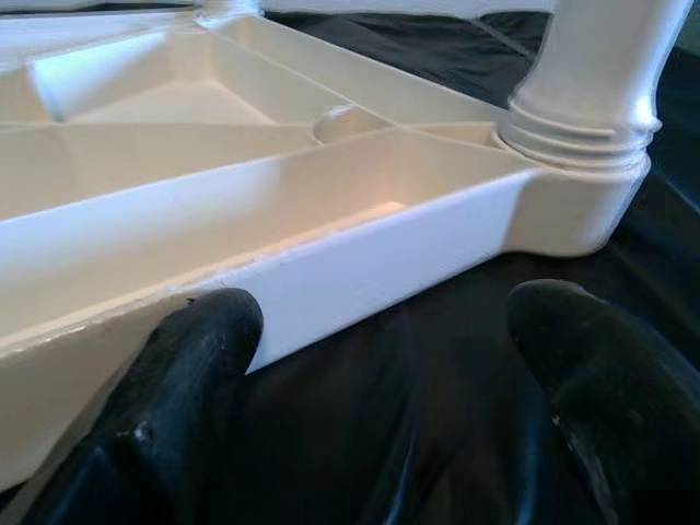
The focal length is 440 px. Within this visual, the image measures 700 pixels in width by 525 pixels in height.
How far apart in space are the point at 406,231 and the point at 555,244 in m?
0.078

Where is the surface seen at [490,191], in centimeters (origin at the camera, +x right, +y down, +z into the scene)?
(4.4, -2.0, 13.8)

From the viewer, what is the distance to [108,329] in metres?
0.087

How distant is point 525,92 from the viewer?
16.5 centimetres

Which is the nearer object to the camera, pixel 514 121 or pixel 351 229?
pixel 351 229

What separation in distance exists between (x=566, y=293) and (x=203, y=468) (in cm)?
7.3

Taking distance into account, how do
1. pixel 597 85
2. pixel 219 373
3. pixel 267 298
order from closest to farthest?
pixel 219 373 → pixel 267 298 → pixel 597 85

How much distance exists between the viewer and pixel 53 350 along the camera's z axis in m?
0.081

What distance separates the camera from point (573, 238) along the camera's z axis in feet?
0.550

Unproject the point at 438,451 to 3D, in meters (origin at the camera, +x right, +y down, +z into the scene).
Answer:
(0.022, 0.048, 0.107)

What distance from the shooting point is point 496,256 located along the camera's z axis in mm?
171

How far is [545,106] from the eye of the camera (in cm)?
15.7

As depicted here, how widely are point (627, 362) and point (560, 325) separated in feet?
0.046

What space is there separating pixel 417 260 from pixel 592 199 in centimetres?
7.4

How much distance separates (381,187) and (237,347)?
0.107 m

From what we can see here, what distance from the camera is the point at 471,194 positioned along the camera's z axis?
5.22 inches

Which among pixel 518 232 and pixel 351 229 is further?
pixel 518 232

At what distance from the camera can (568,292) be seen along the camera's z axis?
0.088m

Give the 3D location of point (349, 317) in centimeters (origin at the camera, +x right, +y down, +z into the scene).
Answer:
(0.0, 1.8, 13.1)

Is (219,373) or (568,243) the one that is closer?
(219,373)

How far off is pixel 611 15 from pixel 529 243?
0.078 m

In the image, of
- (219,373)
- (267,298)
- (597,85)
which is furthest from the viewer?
(597,85)

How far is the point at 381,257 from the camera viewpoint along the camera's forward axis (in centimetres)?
12.2
